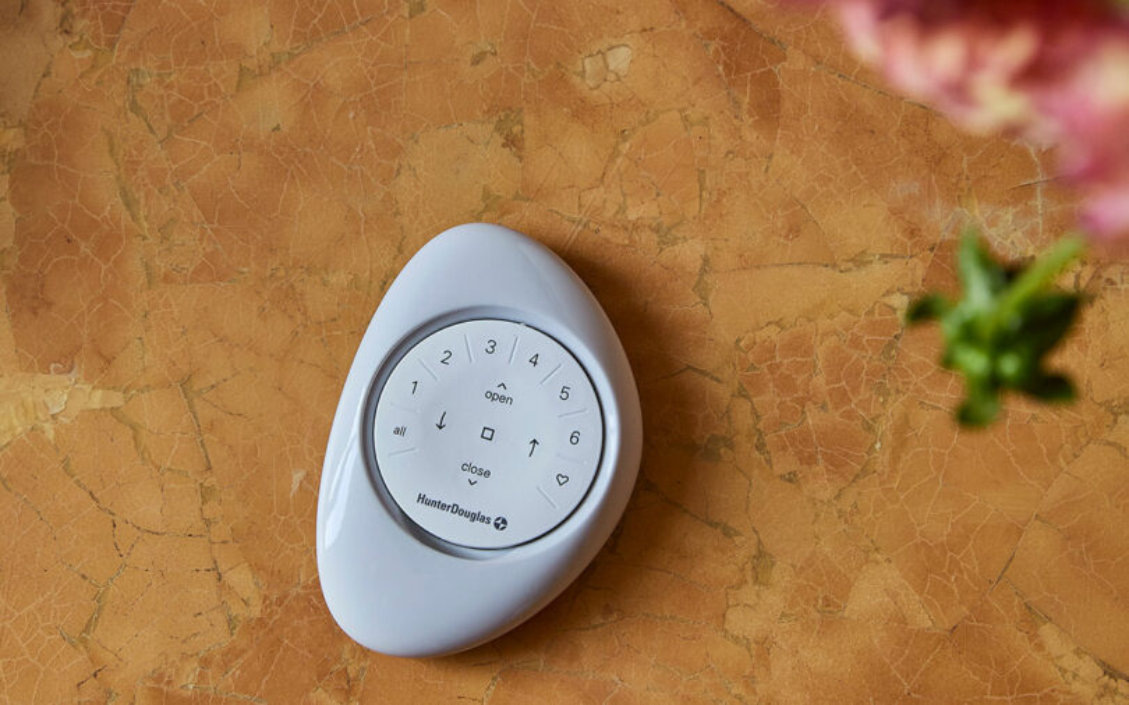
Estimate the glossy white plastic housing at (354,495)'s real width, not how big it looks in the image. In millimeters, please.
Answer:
About 78 mm, judging by the image.
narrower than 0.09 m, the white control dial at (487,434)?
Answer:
yes
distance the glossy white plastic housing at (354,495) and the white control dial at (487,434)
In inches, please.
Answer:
That's roughly 1.5 in.
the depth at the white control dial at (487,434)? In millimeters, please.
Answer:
Maybe 345 mm.
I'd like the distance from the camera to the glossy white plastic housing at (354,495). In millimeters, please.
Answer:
Estimated at 348 mm.
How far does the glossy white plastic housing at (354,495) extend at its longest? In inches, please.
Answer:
About 4.4 in, I think.
